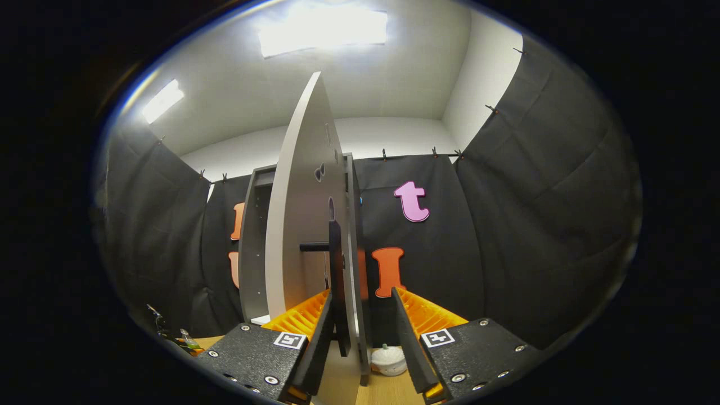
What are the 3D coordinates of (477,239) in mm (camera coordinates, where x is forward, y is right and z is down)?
(967, 749, 236)

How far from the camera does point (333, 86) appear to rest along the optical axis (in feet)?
5.618

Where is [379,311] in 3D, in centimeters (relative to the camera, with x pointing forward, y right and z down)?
(84.4, 10.3, 66.1)

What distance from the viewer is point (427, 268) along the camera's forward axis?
940mm

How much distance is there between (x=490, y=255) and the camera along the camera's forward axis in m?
0.845

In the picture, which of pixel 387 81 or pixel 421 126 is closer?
pixel 387 81

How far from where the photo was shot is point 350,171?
2.161 ft

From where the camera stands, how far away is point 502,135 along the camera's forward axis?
2.476 feet

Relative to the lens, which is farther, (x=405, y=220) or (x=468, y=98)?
(x=468, y=98)

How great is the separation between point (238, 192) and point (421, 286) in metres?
1.370

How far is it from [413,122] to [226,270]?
9.383 feet

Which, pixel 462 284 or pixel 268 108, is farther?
pixel 268 108

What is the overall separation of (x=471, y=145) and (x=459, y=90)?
1433 mm

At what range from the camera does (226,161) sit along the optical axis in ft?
5.969

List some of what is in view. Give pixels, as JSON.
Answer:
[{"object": "door", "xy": [304, 225]}]

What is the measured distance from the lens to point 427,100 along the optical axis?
79.20 inches

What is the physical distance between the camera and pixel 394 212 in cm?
112.4

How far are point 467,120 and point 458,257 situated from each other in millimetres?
1862
